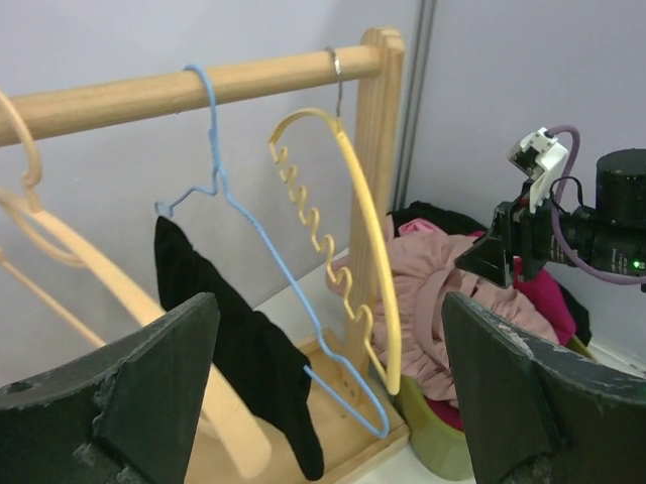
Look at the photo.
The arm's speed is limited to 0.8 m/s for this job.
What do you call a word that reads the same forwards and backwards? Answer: It is called a palindrome.
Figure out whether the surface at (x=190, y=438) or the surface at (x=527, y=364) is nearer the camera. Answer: the surface at (x=527, y=364)
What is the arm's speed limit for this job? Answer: 0.8 m/s
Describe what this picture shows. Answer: Several hangers hang from a wooden rack, one holding a black cloth, with a green bin full of pink and dark fabric behind it and a robot arm at the right.
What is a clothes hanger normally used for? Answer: It is used for hanging up clothes.
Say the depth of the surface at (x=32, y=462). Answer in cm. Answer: 6.2 cm
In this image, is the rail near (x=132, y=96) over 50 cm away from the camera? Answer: no
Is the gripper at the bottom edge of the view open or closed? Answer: The gripper is open.
